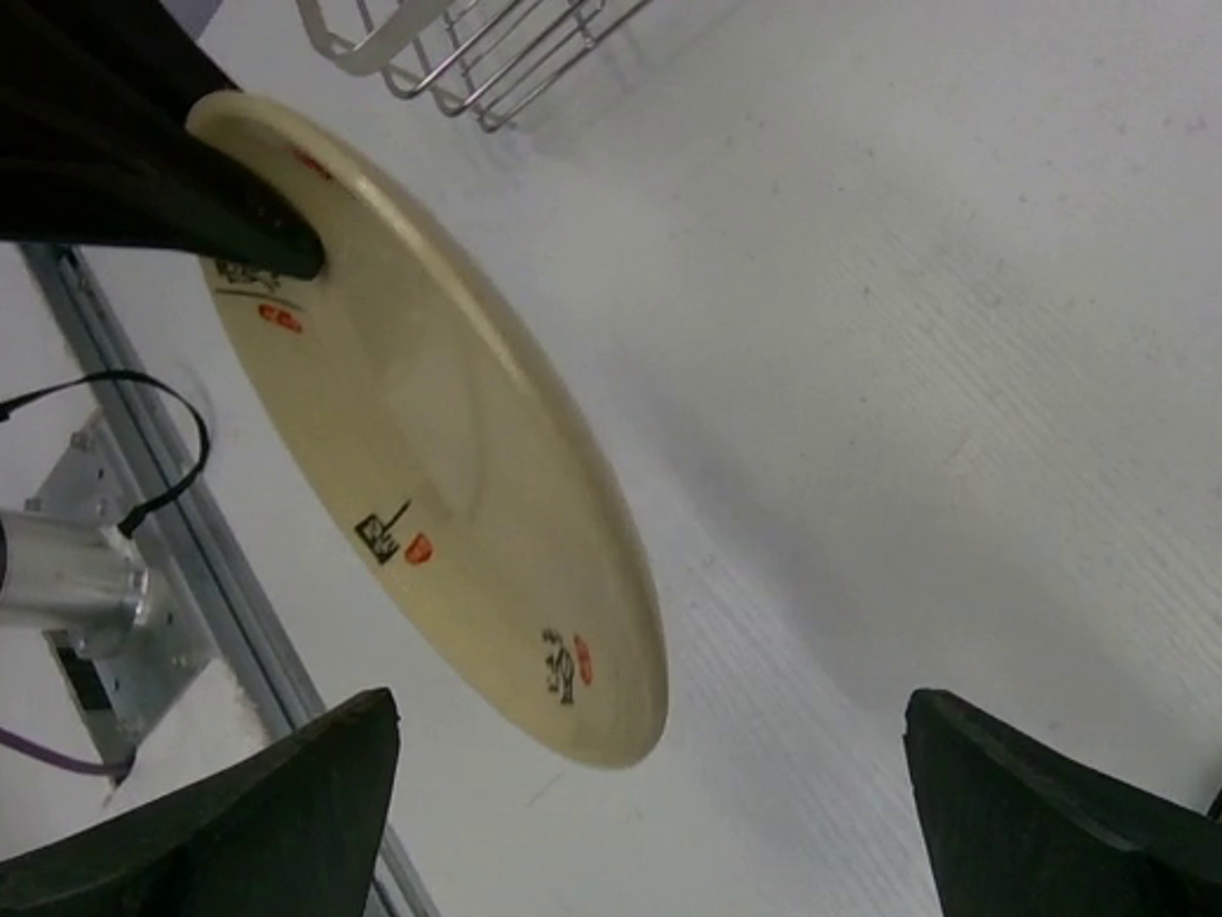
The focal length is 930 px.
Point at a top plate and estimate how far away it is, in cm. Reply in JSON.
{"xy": [421, 409], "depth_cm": 22.5}
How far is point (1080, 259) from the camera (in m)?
0.325
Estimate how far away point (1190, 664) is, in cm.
29.6
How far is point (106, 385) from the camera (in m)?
0.575
